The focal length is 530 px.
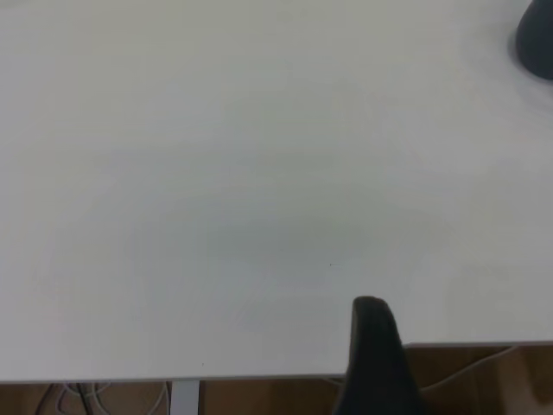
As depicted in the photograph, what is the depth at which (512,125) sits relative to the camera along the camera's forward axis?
1.830ft

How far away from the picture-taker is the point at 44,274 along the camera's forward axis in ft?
1.61

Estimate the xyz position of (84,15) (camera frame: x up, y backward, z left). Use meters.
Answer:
(0.234, -0.629, 0.233)

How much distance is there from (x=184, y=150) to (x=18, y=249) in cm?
18.3

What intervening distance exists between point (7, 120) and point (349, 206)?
37.1 cm

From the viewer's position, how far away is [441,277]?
19.20 inches

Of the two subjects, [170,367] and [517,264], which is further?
[517,264]

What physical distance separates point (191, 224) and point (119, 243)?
69 mm

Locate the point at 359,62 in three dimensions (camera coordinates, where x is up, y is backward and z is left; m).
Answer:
(0.170, -0.596, -0.086)

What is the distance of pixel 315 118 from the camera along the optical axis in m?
0.56

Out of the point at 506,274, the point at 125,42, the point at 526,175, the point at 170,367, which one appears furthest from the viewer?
the point at 125,42

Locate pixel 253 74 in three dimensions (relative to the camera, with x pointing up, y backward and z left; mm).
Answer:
(155, -590, 32)

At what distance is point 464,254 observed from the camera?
0.50 metres

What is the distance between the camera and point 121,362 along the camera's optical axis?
0.46 meters

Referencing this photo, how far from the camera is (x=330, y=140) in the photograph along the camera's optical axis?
552 millimetres

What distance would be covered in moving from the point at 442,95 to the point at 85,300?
0.42 metres

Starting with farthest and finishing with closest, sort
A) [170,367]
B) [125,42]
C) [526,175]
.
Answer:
[125,42] → [526,175] → [170,367]

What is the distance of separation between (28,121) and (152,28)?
175mm

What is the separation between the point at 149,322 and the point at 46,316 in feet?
0.30

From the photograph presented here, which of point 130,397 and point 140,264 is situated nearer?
point 140,264

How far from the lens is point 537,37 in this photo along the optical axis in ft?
1.82

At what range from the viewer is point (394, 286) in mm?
484

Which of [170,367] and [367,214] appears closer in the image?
[170,367]
